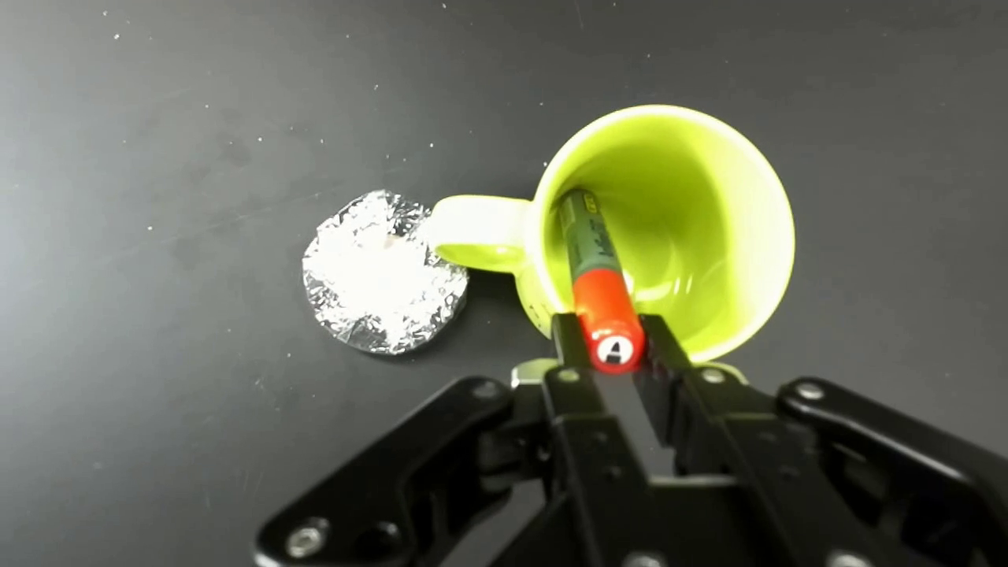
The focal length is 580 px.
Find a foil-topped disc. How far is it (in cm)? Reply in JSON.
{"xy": [378, 271], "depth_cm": 25.5}
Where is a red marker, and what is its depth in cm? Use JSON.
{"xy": [601, 287], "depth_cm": 16.8}
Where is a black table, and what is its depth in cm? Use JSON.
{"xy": [157, 432], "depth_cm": 26.3}
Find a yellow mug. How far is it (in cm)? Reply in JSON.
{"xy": [693, 213], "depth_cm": 22.9}
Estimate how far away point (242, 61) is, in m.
0.281
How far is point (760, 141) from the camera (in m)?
0.294
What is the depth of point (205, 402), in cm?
26.6
